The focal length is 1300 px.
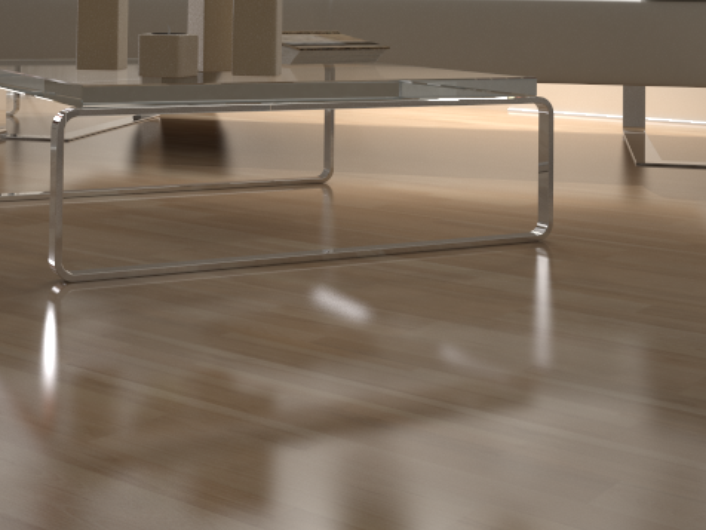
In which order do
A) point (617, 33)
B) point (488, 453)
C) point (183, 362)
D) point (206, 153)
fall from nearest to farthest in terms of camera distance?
point (488, 453) < point (183, 362) < point (617, 33) < point (206, 153)

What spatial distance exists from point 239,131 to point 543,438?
2511mm

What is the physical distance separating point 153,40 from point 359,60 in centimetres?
55

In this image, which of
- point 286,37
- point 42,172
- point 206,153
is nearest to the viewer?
point 286,37

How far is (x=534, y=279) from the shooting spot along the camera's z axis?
178 cm

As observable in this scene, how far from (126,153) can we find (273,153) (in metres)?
0.35

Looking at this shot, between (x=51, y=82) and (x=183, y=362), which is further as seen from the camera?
(x=51, y=82)

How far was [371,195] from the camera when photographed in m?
2.48

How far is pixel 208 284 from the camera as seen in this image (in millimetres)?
1693

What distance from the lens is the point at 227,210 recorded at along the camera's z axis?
2.26 meters

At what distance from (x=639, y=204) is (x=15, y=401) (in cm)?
151

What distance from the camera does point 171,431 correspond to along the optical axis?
1.14m

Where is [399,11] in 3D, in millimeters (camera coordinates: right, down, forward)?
(110, -564, 2911)

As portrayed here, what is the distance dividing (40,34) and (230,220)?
1150 mm

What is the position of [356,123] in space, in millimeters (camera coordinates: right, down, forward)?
(13, -410, 3861)

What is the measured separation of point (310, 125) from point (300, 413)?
2.64 meters

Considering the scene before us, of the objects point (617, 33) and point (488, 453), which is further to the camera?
point (617, 33)

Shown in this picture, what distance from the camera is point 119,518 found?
3.15 feet

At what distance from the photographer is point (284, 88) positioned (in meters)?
1.78

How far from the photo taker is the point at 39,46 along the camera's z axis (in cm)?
307

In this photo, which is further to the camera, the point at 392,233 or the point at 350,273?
the point at 392,233

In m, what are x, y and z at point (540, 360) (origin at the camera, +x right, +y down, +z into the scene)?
(0.19, 0.09, 1.40)

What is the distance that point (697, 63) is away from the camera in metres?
2.83
